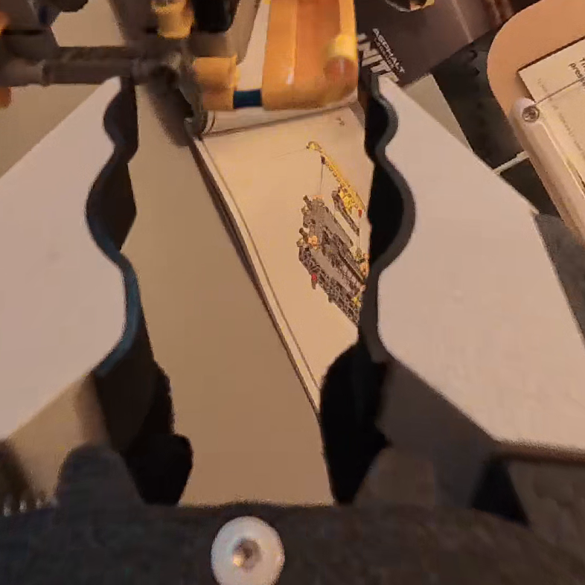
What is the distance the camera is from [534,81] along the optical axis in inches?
17.02

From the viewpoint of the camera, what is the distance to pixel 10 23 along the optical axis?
0.134m

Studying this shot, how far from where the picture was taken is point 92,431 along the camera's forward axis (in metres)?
0.074

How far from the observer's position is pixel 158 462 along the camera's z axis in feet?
0.998

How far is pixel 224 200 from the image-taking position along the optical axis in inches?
14.66

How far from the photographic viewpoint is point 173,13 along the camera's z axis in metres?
0.122

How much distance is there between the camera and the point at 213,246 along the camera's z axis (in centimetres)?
36.4

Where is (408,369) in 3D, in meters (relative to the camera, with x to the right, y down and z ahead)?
(0.013, 0.008, 0.074)

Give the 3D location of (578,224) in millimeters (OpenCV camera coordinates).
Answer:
(199, -53, 432)

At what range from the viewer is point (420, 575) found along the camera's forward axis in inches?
2.22

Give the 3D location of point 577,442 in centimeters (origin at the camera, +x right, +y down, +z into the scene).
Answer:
(2.9, 1.4, 6.9)

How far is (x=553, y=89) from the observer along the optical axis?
430 millimetres
